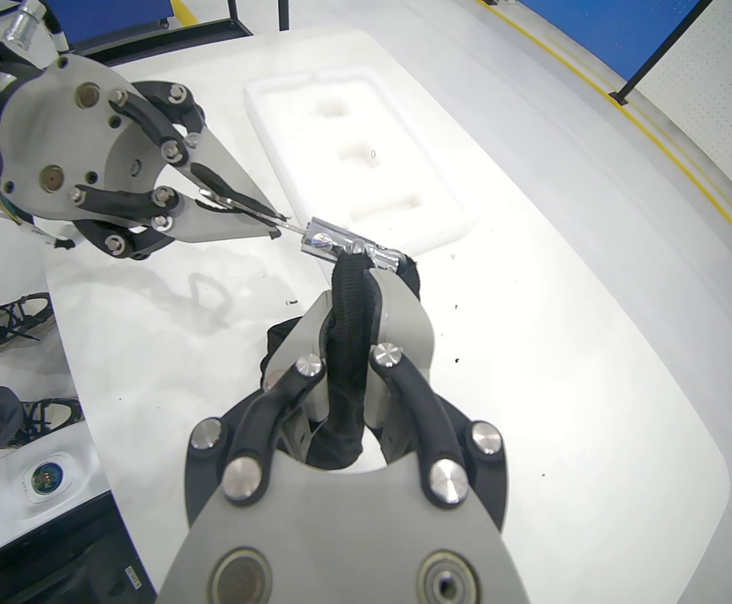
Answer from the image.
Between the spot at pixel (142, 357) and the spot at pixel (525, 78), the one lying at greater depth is the spot at pixel (525, 78).
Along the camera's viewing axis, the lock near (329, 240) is 12.5 centimetres out.
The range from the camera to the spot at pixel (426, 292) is 32.4 centimetres.
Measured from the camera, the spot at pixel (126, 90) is 10.8 centimetres away.
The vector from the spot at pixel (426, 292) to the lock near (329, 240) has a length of 22.1 centimetres.
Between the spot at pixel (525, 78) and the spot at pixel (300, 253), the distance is 218.6 centimetres.
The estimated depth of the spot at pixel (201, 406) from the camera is 24.4 centimetres.
